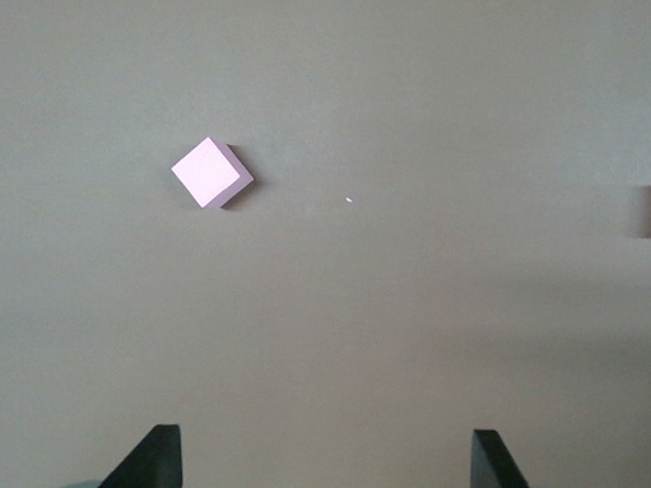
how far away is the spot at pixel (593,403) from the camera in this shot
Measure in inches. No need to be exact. about 24 inches
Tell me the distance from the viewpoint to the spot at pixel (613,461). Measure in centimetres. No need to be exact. about 63 centimetres
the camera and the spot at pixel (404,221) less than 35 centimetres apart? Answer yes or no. no
